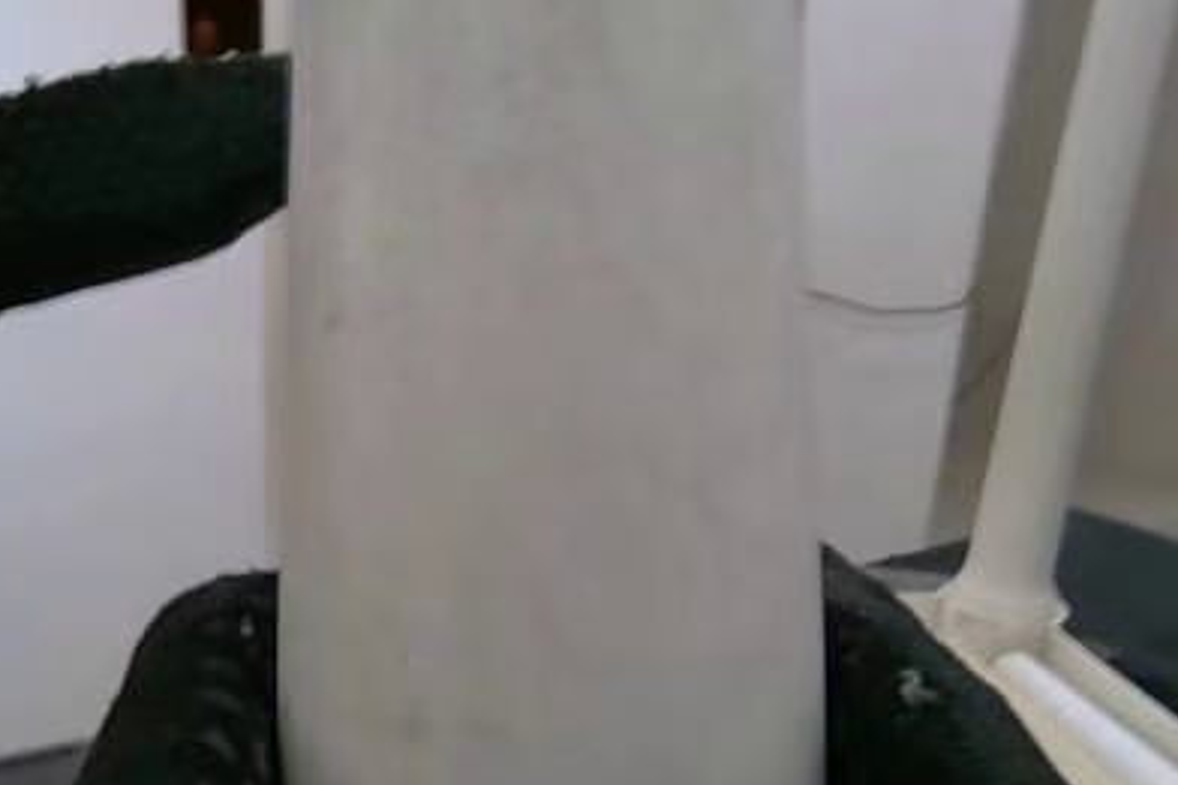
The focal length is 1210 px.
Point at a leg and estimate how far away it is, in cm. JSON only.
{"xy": [545, 551], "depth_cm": 6.3}
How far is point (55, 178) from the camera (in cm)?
14.1
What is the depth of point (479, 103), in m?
0.065
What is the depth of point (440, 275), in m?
0.065
